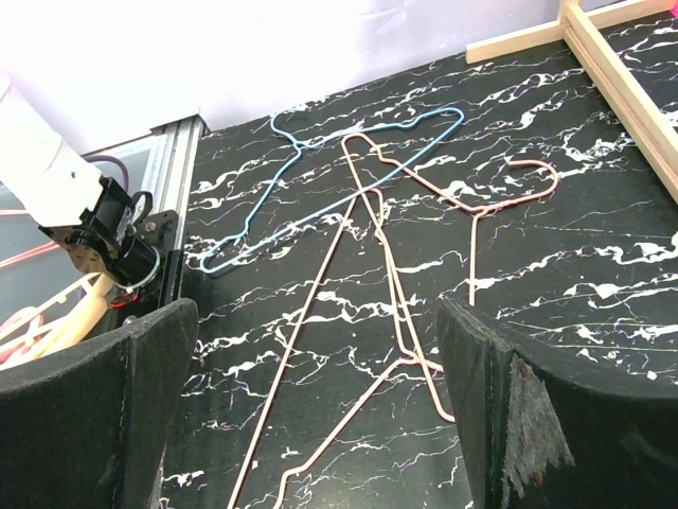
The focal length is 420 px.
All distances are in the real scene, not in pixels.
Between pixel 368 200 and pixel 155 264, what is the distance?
28.1 centimetres

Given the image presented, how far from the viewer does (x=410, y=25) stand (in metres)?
0.61

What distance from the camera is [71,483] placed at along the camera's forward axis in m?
0.08

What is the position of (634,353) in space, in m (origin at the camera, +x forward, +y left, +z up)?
(0.346, -0.247, -0.080)

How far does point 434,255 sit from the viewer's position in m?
0.45

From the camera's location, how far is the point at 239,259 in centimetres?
52.0

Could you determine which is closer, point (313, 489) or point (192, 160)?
point (313, 489)

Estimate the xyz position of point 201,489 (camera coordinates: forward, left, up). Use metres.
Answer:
(0.381, 0.128, -0.213)

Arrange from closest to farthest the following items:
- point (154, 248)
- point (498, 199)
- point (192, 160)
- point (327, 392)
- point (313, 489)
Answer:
1. point (313, 489)
2. point (327, 392)
3. point (498, 199)
4. point (154, 248)
5. point (192, 160)

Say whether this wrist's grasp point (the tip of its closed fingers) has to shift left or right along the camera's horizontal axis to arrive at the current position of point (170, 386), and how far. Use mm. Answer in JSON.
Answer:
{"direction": "left", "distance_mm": 42}

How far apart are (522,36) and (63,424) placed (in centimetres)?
68.0

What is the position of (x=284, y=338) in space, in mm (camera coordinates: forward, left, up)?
(443, 59, -85)

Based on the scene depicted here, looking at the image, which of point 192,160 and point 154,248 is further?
point 192,160

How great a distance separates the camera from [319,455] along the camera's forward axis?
14.50 inches

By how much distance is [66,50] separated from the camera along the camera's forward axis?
61.1cm

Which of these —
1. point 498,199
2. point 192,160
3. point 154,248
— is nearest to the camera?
point 498,199

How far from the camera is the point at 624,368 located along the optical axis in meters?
0.34

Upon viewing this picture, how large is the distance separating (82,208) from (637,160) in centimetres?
58.8

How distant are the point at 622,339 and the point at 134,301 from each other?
52.9 cm

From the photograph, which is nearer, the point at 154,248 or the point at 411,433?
the point at 411,433

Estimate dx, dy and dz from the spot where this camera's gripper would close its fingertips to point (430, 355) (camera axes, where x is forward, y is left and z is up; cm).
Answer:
(24.2, -9.3, -7.5)

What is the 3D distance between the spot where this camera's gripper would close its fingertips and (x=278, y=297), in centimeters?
33.1

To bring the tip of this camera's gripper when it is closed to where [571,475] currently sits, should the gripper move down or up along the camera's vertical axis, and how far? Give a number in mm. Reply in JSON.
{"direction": "down", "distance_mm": 21}

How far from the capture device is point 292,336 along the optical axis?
1.428 ft

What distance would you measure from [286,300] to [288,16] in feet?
1.34

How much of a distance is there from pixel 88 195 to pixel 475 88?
500 mm

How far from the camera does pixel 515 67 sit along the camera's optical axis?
1.882 ft
